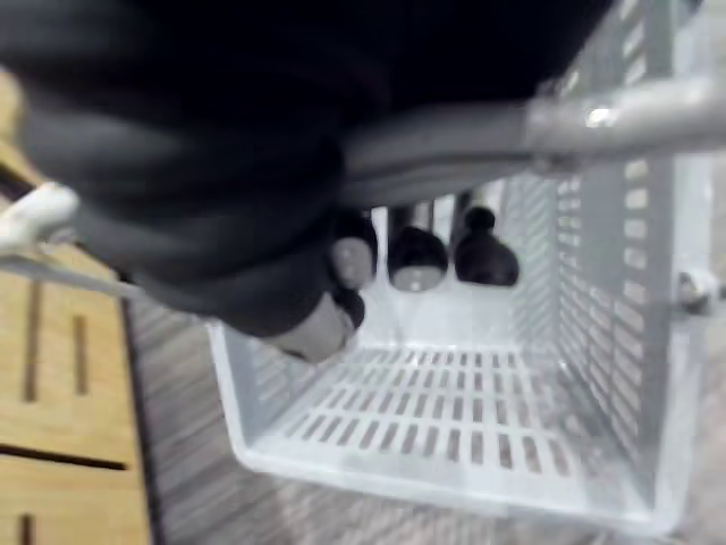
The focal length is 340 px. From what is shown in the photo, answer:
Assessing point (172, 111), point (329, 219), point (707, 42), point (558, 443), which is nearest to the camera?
point (172, 111)

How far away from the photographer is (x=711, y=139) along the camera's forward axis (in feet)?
0.177

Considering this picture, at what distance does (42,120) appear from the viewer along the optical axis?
44 mm

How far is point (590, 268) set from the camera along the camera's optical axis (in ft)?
0.798

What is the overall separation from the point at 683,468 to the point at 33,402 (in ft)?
3.091

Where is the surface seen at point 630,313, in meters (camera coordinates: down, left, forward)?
(0.016, -0.153, 0.190)

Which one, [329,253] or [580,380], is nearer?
[329,253]

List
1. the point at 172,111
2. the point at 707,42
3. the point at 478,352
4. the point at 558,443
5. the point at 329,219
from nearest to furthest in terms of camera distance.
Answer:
1. the point at 172,111
2. the point at 329,219
3. the point at 707,42
4. the point at 558,443
5. the point at 478,352

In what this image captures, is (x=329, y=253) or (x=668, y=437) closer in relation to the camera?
(x=329, y=253)

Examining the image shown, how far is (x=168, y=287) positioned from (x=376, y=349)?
0.368 m

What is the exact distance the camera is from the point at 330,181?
0.063 metres

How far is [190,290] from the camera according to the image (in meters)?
0.062

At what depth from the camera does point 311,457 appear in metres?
0.252

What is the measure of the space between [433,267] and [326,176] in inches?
2.18

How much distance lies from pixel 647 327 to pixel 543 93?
167 millimetres

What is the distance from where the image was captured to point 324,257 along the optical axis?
0.074m

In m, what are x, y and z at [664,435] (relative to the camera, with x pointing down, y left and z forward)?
(0.072, -0.150, 0.164)

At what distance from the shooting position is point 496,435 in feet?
0.818

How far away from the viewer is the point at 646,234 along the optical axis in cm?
16.5

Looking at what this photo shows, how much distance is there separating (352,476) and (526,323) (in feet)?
0.780

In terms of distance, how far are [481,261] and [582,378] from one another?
24.4cm

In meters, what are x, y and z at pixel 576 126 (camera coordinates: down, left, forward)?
(-0.028, -0.039, 0.059)

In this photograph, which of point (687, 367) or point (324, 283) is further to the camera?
point (687, 367)
